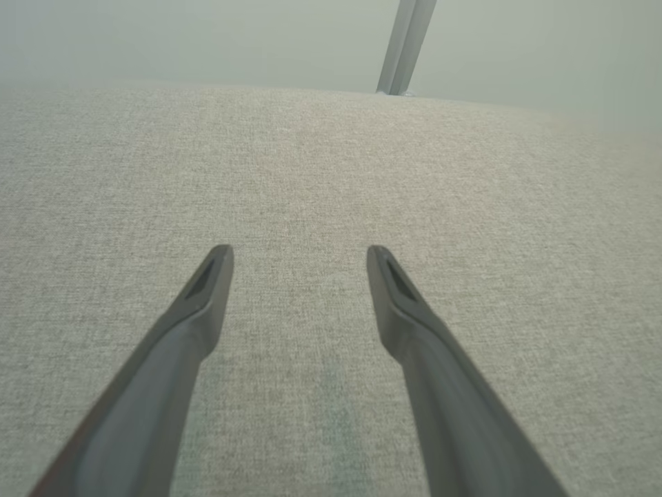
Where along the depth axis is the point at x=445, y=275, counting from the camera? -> 6.9in.
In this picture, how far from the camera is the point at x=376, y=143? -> 9.8in.
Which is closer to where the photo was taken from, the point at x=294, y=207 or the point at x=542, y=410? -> The point at x=542, y=410.
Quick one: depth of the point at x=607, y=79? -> 33.2in.
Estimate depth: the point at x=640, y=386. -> 6.2in.
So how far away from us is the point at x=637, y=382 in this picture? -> 6.2in.
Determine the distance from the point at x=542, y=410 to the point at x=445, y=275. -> 2.6in.
